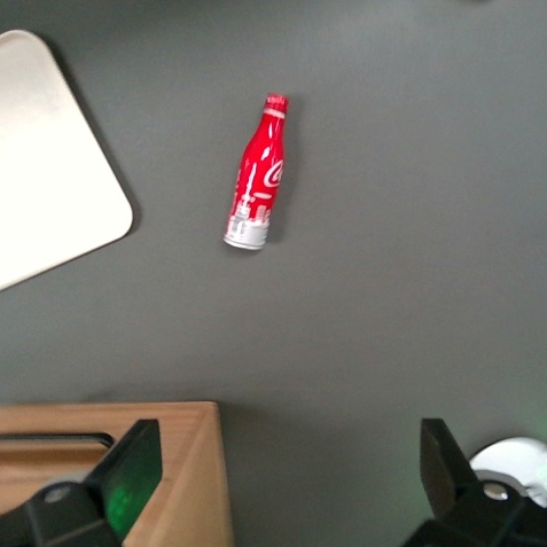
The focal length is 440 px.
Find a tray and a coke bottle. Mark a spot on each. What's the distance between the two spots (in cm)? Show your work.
Tray: pixel (10, 161), depth ≈ 56.0 cm
Coke bottle: pixel (257, 176), depth ≈ 52.1 cm
Difference across the image ≈ 32.3 cm
Depth difference = 56.0 - 52.1 = 3.9 cm
Total distance = √(difference across the image² + depth difference²) = √(32.3² + 3.9²) = 32.5 cm
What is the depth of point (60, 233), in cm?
58.4
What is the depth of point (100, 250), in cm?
59.3
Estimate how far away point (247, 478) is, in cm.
69.3
